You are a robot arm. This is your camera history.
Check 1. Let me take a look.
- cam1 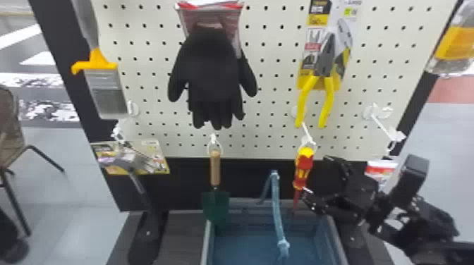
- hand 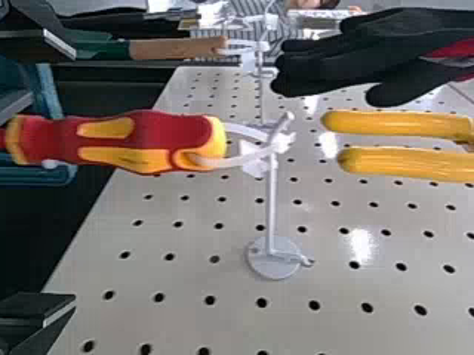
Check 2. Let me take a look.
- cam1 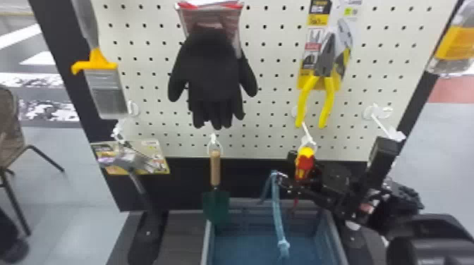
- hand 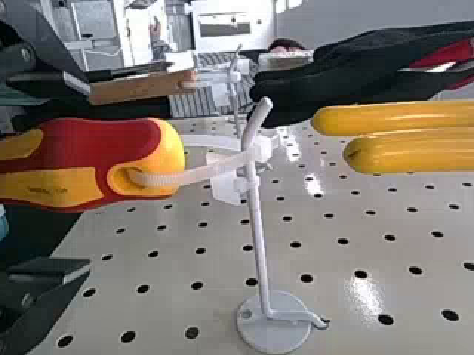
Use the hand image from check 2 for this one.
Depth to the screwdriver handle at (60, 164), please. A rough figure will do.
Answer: About 0.09 m from the camera.
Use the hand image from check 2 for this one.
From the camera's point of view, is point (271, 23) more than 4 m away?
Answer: No.
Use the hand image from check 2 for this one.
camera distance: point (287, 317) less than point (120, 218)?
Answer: Yes.
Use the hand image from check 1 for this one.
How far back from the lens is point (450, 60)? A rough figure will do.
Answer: 0.26 m or so.
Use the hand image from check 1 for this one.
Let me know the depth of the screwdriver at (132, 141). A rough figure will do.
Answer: 0.14 m.
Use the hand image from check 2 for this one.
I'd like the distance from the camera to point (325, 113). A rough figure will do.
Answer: Maybe 0.13 m.
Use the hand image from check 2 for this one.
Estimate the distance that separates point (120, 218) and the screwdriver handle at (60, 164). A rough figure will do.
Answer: Estimated: 0.15 m.
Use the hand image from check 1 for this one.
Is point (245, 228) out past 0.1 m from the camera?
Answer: Yes.
